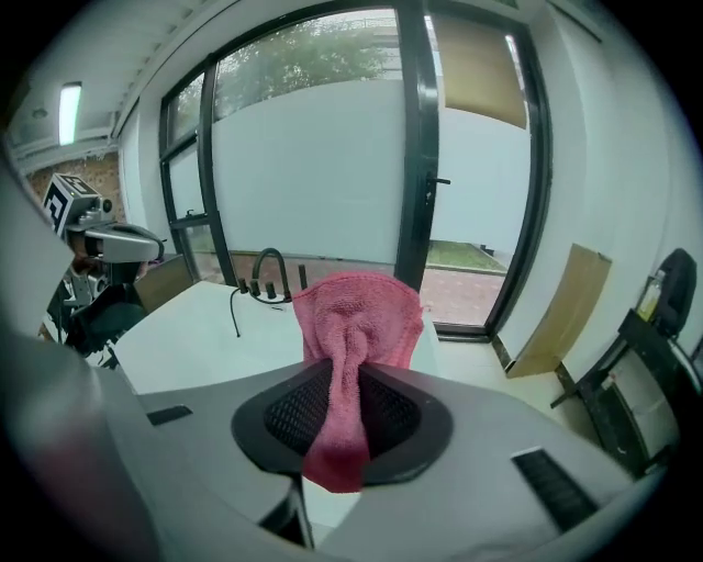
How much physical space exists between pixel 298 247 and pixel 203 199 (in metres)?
0.982

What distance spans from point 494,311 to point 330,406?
1.539 m

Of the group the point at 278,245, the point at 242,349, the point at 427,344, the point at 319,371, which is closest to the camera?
the point at 319,371

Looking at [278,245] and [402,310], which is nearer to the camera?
[402,310]

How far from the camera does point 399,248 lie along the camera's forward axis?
3.378 feet

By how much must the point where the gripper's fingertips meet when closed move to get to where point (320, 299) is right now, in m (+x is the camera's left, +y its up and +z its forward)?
(0.014, 0.039, 0.007)

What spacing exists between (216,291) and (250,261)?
533mm

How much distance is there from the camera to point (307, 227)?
110.5 cm

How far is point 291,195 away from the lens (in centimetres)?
102.0

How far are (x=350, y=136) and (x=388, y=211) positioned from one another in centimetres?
50.1

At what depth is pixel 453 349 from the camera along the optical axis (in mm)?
1127

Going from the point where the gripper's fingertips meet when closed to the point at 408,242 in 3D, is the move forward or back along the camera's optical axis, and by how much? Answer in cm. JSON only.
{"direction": "forward", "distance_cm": 87.9}

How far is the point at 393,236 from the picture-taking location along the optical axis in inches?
40.29

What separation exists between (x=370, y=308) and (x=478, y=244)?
3.787ft

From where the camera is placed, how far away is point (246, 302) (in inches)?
32.67

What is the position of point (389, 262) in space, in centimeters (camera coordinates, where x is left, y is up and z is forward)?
(-27.0, 11.3, 111.1)

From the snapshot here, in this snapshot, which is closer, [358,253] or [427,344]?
[427,344]

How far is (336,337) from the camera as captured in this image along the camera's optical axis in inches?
4.08

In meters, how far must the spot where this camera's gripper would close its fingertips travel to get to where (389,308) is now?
0.047

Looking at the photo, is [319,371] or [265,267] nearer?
[319,371]

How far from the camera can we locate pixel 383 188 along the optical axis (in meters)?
0.900

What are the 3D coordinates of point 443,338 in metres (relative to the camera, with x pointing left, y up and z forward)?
(-0.760, -0.483, 1.207)

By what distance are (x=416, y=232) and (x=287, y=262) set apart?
0.983 m

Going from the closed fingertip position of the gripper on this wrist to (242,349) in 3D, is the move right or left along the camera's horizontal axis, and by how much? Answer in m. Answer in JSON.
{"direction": "left", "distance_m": 0.646}

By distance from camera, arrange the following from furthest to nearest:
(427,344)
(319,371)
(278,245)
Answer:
(278,245), (427,344), (319,371)

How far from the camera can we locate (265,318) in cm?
83.5

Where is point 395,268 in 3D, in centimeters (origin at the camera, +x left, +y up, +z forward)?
(-31.6, 7.5, 111.1)
